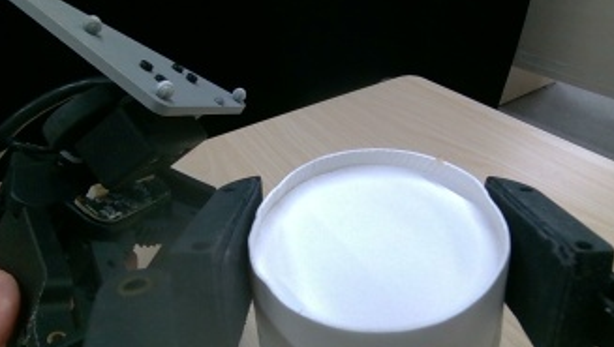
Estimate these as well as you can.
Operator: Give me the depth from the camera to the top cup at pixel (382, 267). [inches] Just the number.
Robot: 3.1
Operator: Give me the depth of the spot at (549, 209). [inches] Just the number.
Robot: 3.2
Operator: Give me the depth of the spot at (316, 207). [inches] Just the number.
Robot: 3.7
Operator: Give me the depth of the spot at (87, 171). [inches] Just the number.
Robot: 6.3
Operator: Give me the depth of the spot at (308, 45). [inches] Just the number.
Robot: 36.7
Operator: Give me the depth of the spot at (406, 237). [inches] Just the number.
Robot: 3.3
